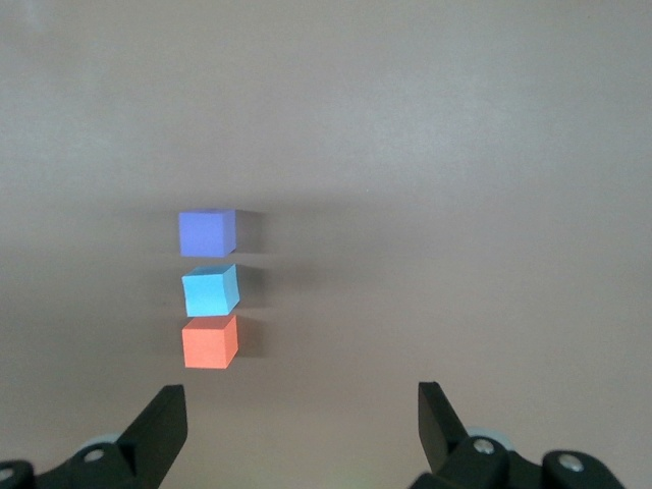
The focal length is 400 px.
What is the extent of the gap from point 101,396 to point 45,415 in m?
0.11

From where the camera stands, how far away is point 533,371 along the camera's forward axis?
0.60 m

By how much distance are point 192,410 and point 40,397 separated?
0.27 metres

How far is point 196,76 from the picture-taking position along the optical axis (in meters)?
0.54

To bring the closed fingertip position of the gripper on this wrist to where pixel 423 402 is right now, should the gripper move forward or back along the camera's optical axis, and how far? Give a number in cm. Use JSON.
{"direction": "back", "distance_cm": 2.0}

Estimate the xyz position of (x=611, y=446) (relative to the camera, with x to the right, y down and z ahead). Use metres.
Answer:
(0.449, 0.318, 0.620)

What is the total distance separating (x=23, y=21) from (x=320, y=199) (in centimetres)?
47.7

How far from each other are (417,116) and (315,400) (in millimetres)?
463

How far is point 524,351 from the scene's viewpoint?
0.60 meters

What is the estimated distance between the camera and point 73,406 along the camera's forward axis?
26.49 inches

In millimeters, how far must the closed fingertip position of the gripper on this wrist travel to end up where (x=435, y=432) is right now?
59

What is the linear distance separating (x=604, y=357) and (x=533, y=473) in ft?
2.03

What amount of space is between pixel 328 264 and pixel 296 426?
0.28 metres

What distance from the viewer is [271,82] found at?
0.54 meters

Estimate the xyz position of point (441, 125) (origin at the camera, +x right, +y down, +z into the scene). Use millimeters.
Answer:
(153, -163, 534)

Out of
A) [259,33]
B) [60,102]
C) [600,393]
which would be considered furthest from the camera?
[600,393]

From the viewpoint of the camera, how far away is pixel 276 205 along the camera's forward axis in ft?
1.88

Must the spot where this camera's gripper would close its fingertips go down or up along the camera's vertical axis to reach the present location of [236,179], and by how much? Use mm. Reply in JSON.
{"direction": "up", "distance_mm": 156}

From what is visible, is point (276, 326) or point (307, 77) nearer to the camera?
point (307, 77)

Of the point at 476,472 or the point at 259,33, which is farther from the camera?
the point at 259,33

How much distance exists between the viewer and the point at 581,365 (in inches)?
23.39

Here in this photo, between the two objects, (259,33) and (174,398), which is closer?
(174,398)

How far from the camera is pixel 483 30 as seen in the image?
1.653ft

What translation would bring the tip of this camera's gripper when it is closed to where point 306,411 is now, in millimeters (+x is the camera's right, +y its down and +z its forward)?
(-26, 211, 482)

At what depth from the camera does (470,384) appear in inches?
24.18

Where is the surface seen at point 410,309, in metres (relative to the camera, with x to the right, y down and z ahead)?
(0.123, 0.095, 0.594)

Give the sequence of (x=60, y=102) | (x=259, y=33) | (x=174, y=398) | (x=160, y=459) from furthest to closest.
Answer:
1. (x=60, y=102)
2. (x=259, y=33)
3. (x=174, y=398)
4. (x=160, y=459)
